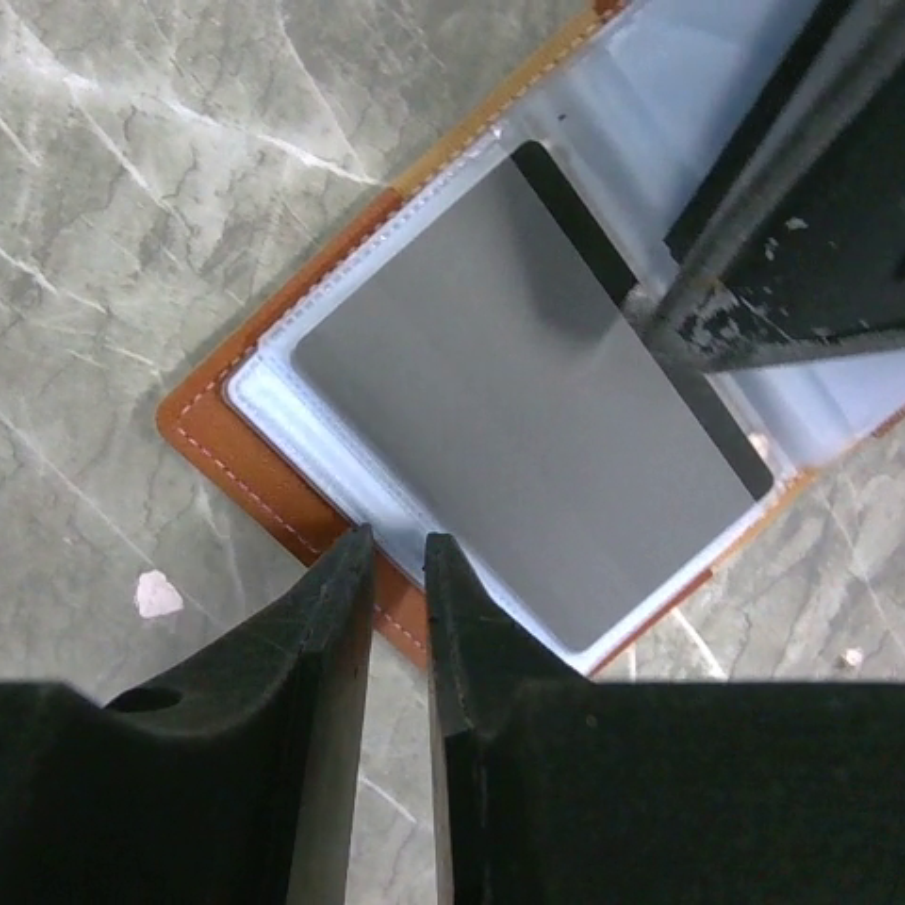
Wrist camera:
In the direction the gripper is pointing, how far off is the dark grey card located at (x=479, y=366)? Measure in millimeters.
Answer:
26
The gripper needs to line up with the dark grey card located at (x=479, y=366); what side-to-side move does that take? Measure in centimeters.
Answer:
1.5 to the right
